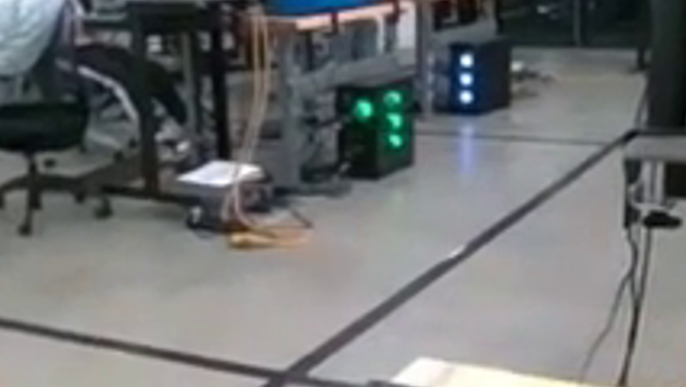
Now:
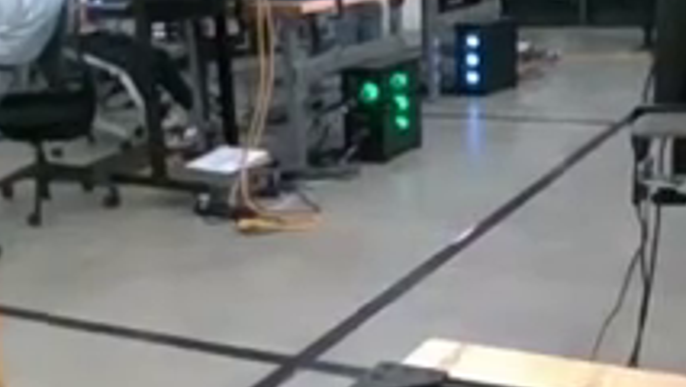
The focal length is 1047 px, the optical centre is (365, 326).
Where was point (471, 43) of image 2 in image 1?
[466, 62]
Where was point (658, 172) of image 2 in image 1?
[649, 195]
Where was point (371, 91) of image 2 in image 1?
[365, 109]
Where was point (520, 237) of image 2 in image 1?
[511, 256]
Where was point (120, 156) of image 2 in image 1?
[113, 168]
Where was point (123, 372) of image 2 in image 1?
[112, 384]
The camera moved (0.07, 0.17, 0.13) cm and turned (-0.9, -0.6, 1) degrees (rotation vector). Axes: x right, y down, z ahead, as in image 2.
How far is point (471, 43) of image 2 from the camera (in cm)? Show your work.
Same point in image 1: (466, 62)
Lens distortion: small
Without the rotation = (466, 62) rotated by (0.9, 0.6, -1) degrees = (473, 42)
Shift in x = 473 - 471 = 2 px, too small to triangulate
Depth by eye ~ 585.9 cm
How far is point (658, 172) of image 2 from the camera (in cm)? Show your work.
Same point in image 1: (649, 195)
Lens distortion: small
Without the rotation = (649, 195) rotated by (0.9, 0.6, -1) degrees = (659, 173)
Shift in x = 659 - 658 = 1 px, too small to triangulate
Depth by eye ~ 117.6 cm
